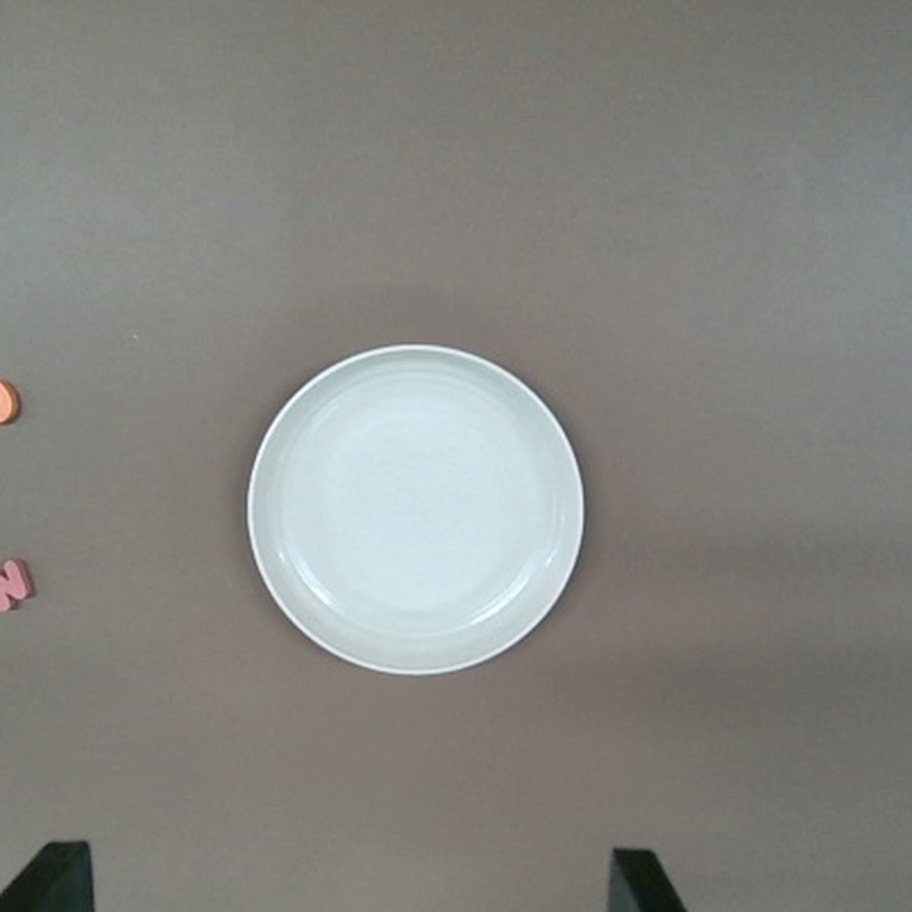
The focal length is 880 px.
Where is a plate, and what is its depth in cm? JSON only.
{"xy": [414, 482], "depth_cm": 53.4}
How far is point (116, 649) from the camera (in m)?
0.566
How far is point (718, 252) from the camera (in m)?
0.507
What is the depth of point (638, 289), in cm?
51.2
